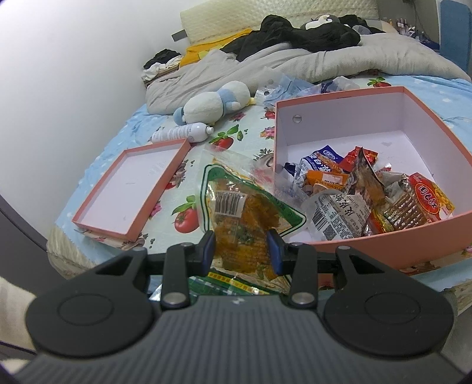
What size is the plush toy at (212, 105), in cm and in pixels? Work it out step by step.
True span ≈ 26.7 cm
Opposite edges: (174, 121), (249, 91)
Apparent span = √((249 - 174)² + (121 - 91)²) = 81 px
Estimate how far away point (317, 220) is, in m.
0.271
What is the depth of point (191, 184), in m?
0.531
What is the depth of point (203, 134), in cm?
62.6
